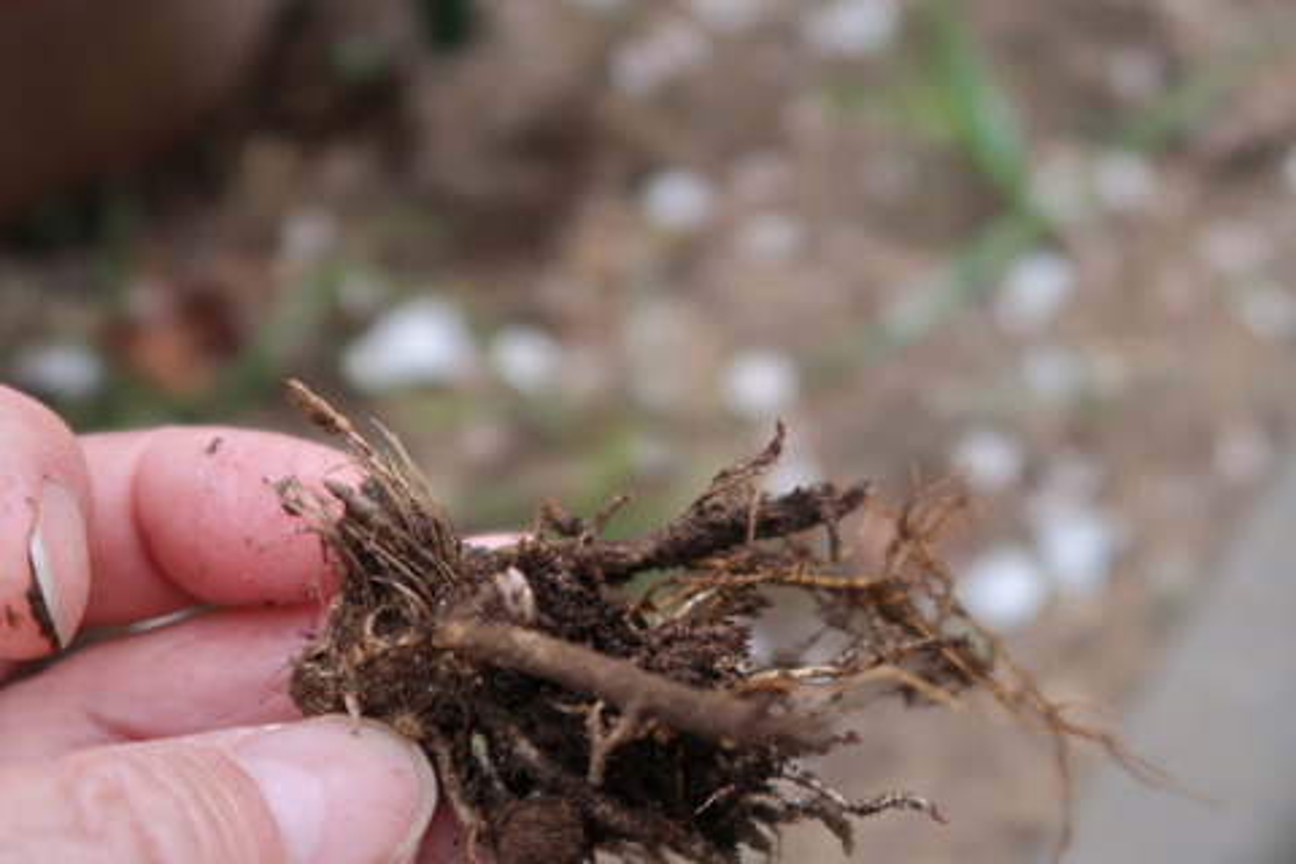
depth at the white pebble near <411, 346>	19.1in
distance the spot at <535, 160> to the white pebble near <411, 346>	2.5in
camera range to the spot at <535, 160>	20.4in
distance the spot at <1170, 522> to the spot at <814, 112>	5.6in
the spot at <1170, 522> z-depth	18.5in
lens-to-spot at <814, 112> distance	21.3in
the spot at <1294, 654> depth	17.3in
